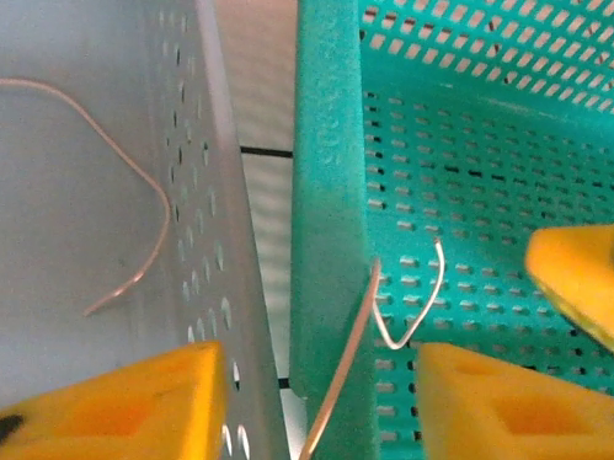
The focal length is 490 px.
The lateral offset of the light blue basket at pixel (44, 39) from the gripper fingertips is 4.5 in to the left.
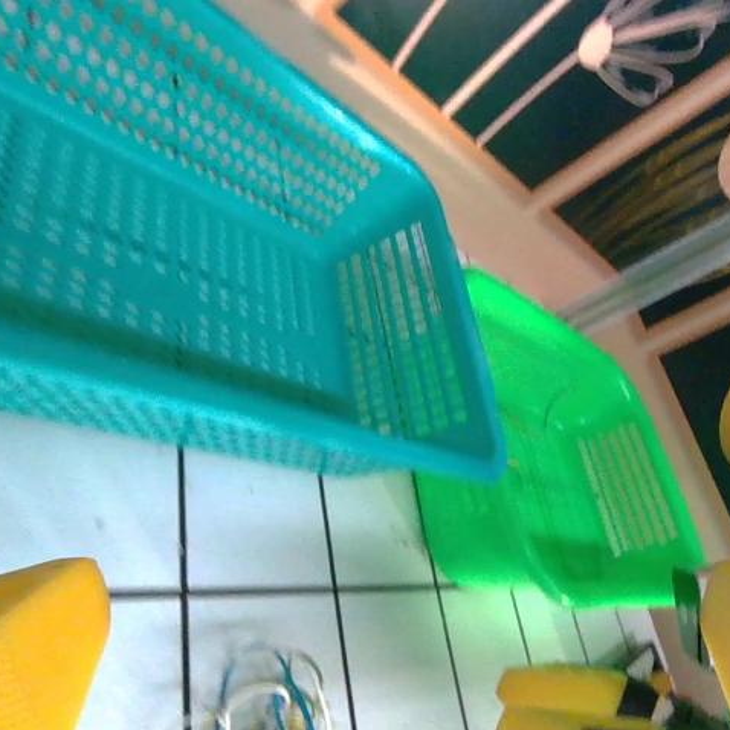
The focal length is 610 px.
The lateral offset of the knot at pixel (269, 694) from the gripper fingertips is 2.5 in to the left.
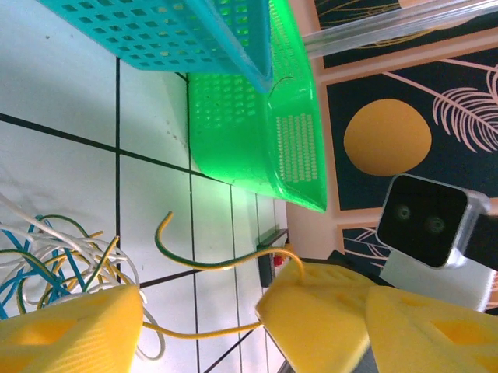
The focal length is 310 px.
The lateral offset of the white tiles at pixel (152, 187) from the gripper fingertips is 3.2 in to the left.
